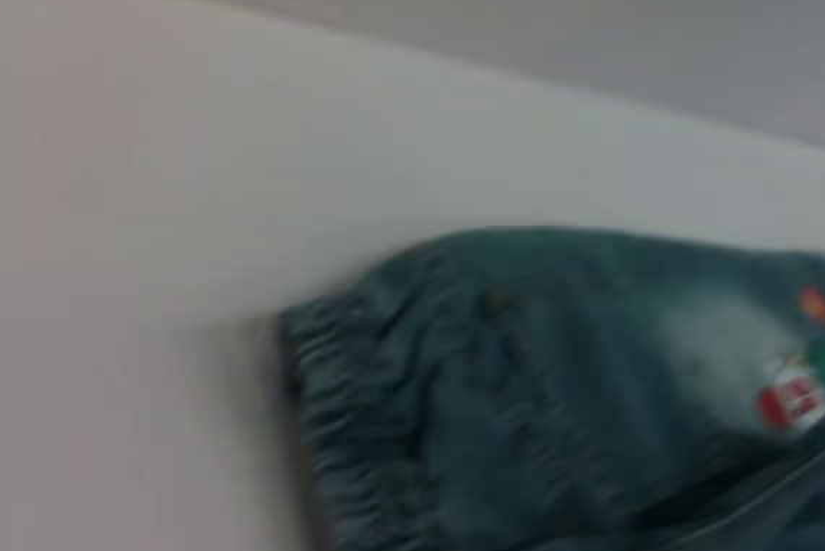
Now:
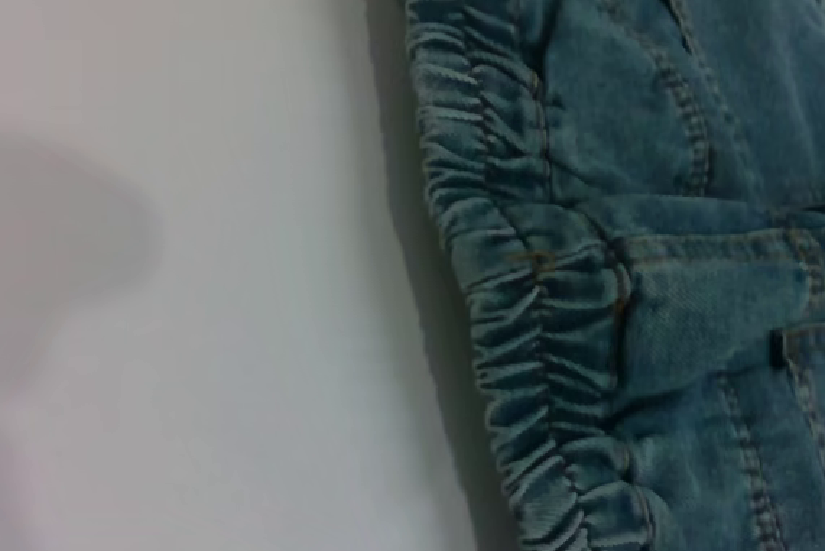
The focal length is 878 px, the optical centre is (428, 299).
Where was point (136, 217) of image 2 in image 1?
out of view
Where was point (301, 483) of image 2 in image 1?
out of view
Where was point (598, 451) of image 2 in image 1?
out of view
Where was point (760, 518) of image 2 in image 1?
out of view
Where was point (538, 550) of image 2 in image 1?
out of view
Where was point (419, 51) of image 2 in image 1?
[319, 477]
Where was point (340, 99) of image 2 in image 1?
[262, 522]
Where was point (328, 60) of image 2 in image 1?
[249, 490]
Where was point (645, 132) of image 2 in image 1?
[511, 487]
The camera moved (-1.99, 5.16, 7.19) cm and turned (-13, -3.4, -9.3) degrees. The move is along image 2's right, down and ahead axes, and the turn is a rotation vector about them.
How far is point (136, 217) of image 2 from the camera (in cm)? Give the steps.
Match in image 1: out of view, so can't triangulate
Depth ≈ 19.5 cm
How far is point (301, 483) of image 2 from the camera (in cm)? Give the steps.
Match in image 1: out of view, so can't triangulate
Depth ≈ 19.7 cm
